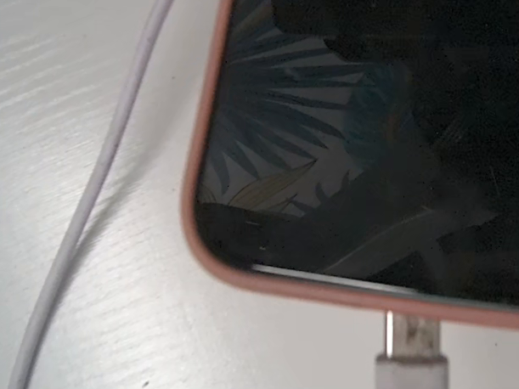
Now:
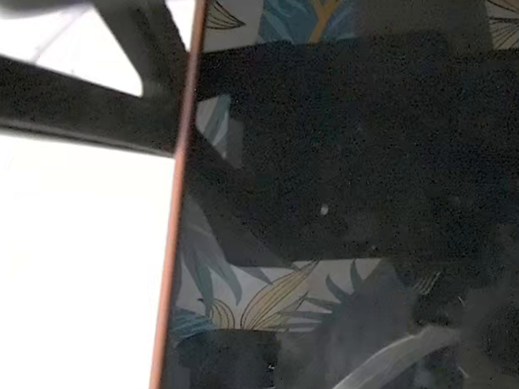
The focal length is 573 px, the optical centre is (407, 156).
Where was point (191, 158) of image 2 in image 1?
moved
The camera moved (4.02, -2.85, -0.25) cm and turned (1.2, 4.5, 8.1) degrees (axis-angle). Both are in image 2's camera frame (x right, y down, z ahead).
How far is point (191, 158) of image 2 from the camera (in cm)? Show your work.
Match in image 1: it moved, so can't triangulate
Depth by eye ≈ 10.8 cm
